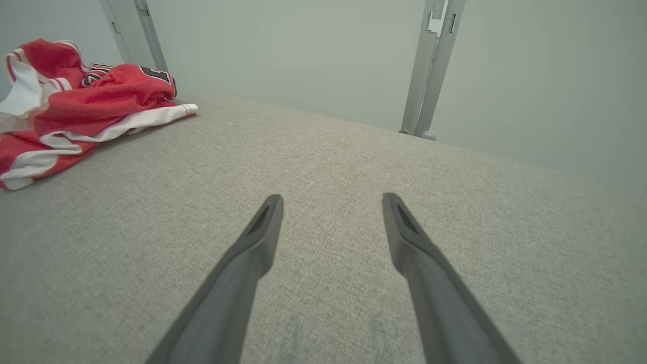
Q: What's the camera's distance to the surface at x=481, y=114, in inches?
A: The depth is 21.5in.
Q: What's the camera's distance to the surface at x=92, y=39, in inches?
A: The depth is 28.1in.
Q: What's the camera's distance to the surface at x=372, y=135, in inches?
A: The depth is 13.3in.
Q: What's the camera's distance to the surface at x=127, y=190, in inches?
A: The depth is 9.4in.
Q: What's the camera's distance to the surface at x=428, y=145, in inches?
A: The depth is 12.7in.
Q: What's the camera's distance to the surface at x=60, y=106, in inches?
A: The depth is 10.0in.
